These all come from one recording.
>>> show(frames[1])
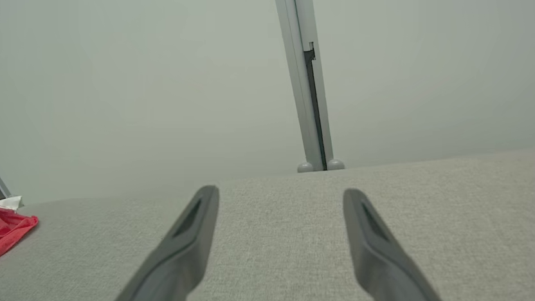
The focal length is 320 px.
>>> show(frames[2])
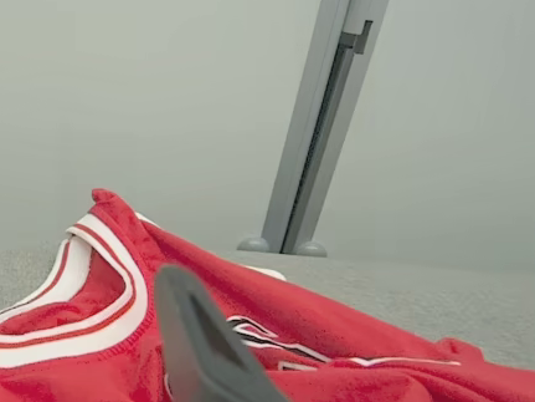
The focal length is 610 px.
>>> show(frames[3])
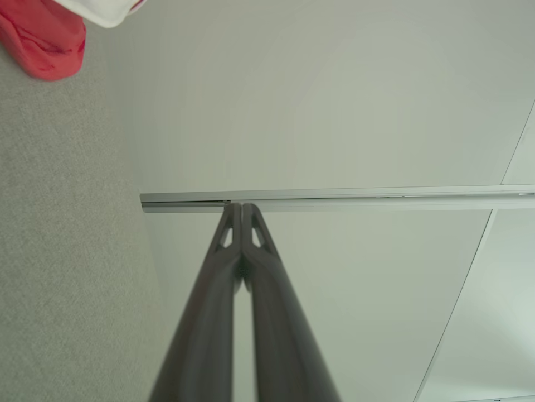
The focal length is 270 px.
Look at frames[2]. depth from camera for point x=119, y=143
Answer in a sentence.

Point x=119, y=143 lies at roughly 0.688 meters from the camera.

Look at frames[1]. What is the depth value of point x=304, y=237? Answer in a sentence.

Point x=304, y=237 lies at roughly 0.288 meters from the camera.

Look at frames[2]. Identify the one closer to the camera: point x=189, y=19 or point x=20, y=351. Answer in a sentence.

Out of point x=189, y=19 and point x=20, y=351, closest to the camera is point x=20, y=351.

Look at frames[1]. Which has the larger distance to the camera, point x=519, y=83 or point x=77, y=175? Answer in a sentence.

Comparing point x=77, y=175 and point x=519, y=83, the more distant object is point x=77, y=175.

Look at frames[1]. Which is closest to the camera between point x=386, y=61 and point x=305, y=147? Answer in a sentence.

Measured from the camera, the closer of point x=386, y=61 and point x=305, y=147 is point x=386, y=61.

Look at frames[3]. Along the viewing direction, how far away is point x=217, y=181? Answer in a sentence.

The depth of point x=217, y=181 is 0.703 meters.

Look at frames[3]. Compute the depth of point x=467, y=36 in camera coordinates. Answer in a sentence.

The z-distance from the camera to point x=467, y=36 is 0.593 meters.

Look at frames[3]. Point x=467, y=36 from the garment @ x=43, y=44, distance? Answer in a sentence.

The direct distance between point x=467, y=36 and the garment @ x=43, y=44 works out to 0.767 meters.

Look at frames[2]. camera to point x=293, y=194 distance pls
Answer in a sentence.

In camera coordinates, point x=293, y=194 has a depth of 0.774 meters.

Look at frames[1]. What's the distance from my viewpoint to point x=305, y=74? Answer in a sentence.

In camera coordinates, point x=305, y=74 has a depth of 0.655 meters.

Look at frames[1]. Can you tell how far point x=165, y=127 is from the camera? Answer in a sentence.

Point x=165, y=127 sits 0.776 meters from the camera.

